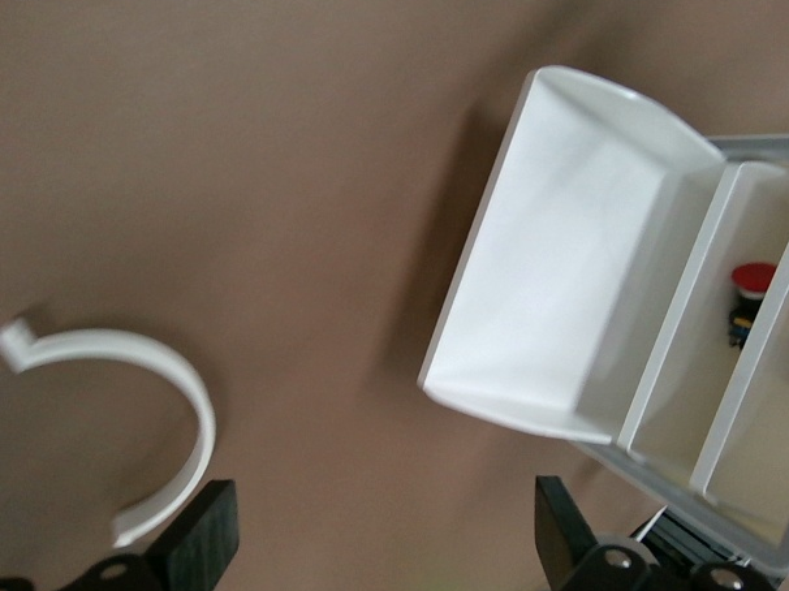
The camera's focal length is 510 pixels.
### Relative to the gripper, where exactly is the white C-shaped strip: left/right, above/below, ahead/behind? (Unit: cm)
left by 24.2cm, then up by 1.6cm, then forward by 15.5cm

